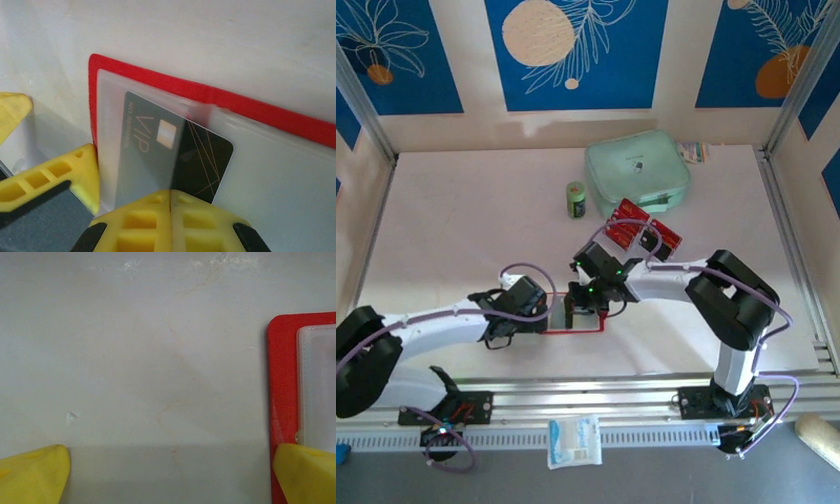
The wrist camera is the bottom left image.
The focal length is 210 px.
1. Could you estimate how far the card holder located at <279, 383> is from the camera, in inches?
That's 3.5 in.
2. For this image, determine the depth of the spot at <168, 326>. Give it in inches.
Roughly 3.7 in.
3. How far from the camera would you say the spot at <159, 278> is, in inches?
Somewhere near 3.6 in.
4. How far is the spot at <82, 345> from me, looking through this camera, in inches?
Around 3.7 in.
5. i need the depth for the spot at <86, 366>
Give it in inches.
Somewhere near 3.7 in.
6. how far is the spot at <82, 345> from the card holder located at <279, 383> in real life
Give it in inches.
I'd say 3.5 in.
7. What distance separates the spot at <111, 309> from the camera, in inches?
It's roughly 3.7 in from the lens.
